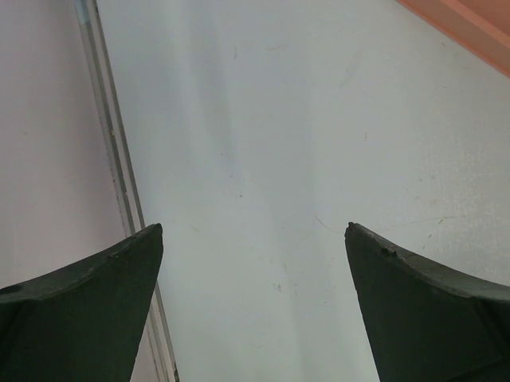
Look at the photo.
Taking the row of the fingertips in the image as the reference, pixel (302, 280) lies below it.
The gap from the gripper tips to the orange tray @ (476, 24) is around 11.5 inches.
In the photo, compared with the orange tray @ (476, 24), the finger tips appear lower.
